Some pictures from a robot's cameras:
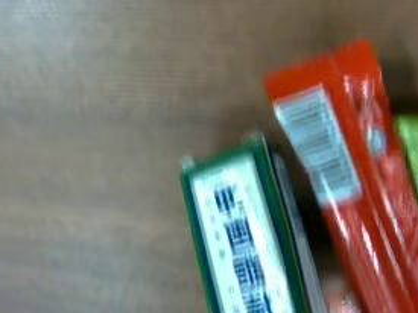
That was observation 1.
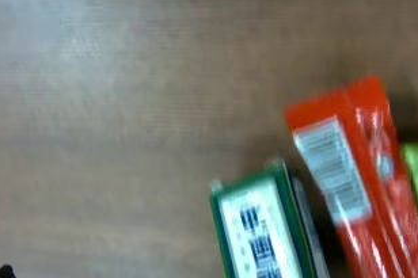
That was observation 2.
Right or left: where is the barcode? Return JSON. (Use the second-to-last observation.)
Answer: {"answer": "right"}
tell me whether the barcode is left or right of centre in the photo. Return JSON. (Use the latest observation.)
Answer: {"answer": "right"}
